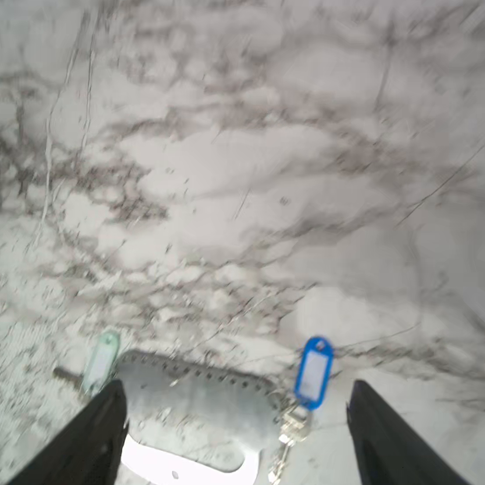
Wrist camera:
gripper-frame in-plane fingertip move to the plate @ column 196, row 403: left by 0.033 meters, down by 0.136 meters
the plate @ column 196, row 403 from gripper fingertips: 0.168 meters
